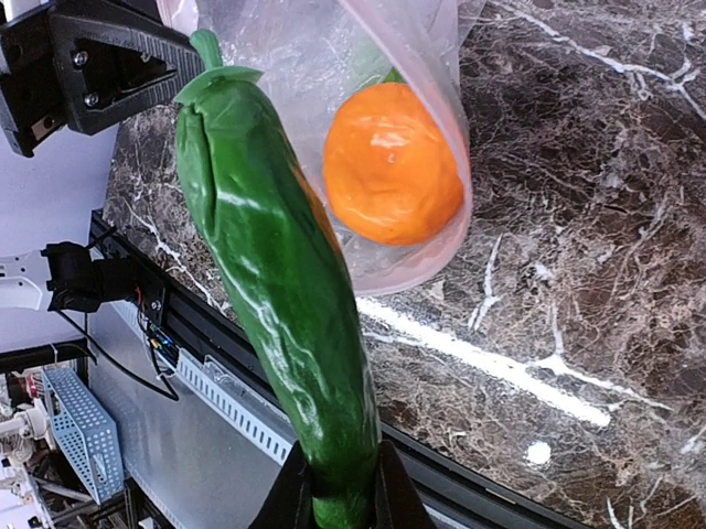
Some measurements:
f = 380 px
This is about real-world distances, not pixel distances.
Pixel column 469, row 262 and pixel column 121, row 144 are 22 in apart.
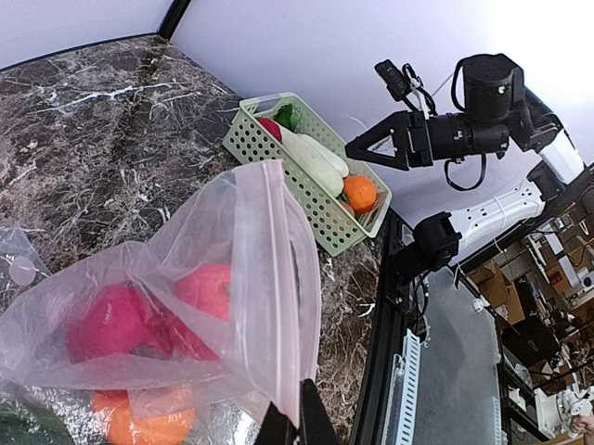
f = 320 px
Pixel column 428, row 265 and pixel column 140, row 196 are 19 in apart.
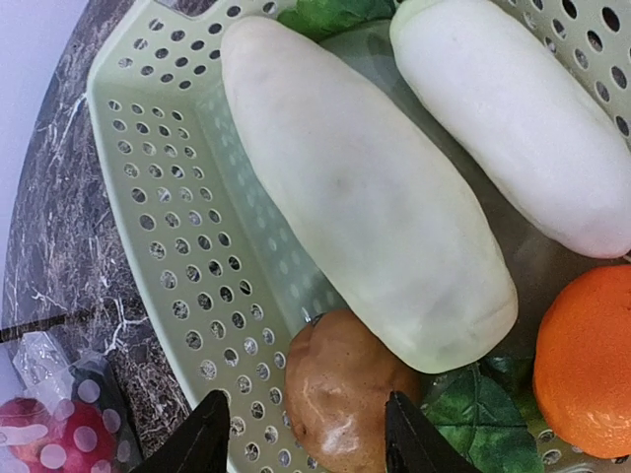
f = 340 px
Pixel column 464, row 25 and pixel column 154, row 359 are 13 in apart.
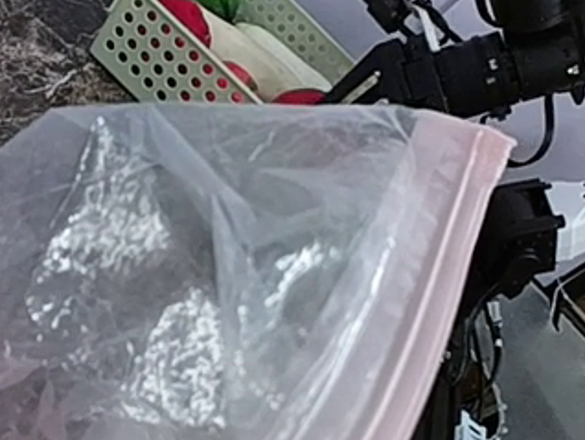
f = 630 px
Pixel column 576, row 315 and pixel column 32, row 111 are 32 in apart.
